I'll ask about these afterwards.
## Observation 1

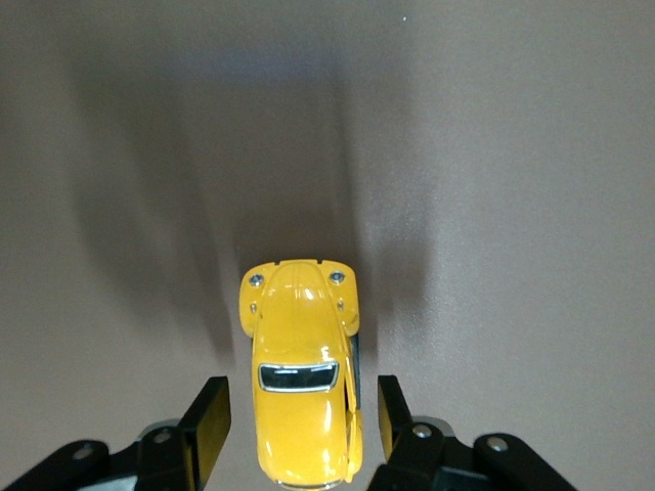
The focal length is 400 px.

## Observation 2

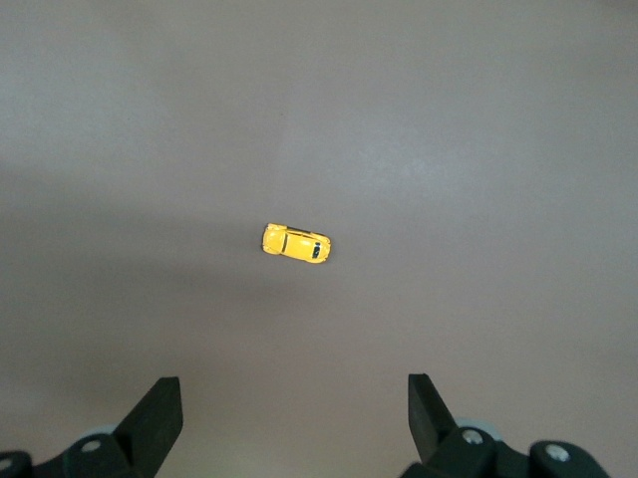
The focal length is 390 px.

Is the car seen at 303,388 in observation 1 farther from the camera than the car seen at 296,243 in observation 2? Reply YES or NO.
NO.
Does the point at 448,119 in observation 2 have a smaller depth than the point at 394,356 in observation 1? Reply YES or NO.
NO.
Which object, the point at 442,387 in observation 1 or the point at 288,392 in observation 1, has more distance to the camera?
point at 442,387 in observation 1
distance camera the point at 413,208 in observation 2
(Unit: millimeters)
613
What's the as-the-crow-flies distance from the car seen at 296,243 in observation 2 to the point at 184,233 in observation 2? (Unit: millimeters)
189
